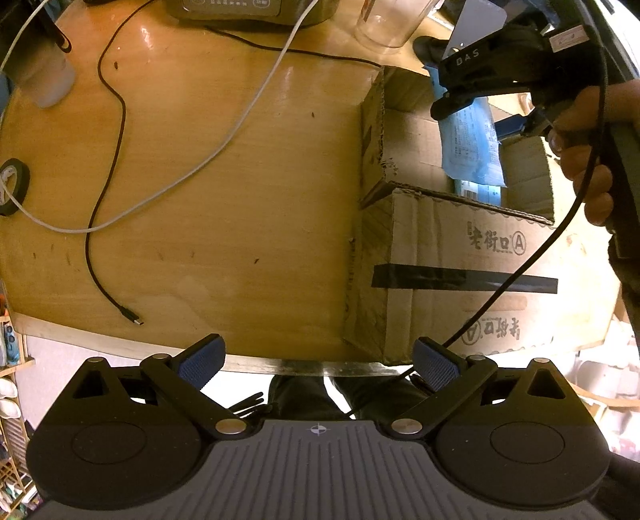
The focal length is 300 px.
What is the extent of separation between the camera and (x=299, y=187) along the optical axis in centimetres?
28.8

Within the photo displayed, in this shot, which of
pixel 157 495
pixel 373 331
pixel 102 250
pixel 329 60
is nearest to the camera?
pixel 157 495

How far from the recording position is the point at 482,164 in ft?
0.74

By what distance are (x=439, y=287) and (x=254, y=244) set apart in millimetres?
170

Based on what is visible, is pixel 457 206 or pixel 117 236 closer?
pixel 457 206

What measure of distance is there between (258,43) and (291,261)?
276 mm

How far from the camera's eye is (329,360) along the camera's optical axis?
287 mm

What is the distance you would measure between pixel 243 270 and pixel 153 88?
0.801 feet

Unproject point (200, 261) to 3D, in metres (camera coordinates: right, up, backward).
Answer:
(-0.111, 0.007, -0.268)

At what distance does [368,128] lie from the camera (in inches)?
10.61

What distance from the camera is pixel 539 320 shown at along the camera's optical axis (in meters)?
0.24

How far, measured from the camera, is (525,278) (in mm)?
240

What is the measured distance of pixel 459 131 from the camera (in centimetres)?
21.4

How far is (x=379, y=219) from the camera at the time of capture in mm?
232

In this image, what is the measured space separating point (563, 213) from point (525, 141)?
0.18 m

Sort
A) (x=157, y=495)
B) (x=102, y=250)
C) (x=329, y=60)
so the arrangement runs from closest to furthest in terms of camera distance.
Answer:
(x=157, y=495) < (x=102, y=250) < (x=329, y=60)

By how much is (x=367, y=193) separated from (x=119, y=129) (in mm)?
283

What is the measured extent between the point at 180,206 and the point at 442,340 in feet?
0.87

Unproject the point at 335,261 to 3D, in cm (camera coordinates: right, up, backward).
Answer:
(1.8, 0.7, -29.2)

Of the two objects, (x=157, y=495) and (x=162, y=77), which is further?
(x=162, y=77)

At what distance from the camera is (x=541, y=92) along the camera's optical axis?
127mm

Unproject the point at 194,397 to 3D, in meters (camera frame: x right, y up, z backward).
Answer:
(-0.033, -0.034, -0.069)
